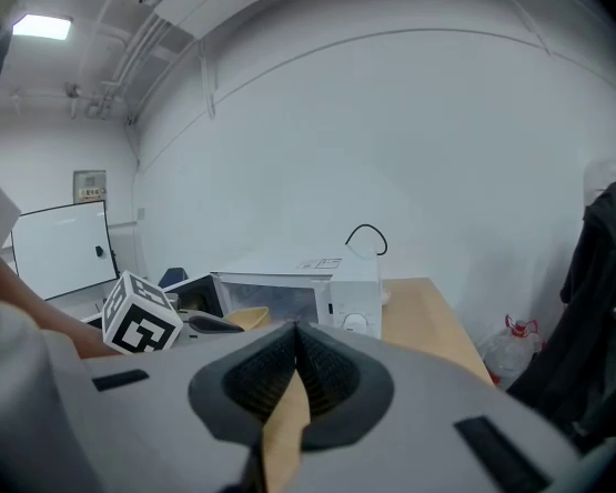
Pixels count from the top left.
[INFO] the microwave depth value: 12 in
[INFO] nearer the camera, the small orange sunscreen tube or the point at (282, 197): not in view
[INFO] the point at (154, 167) → the point at (241, 298) length: 75 in
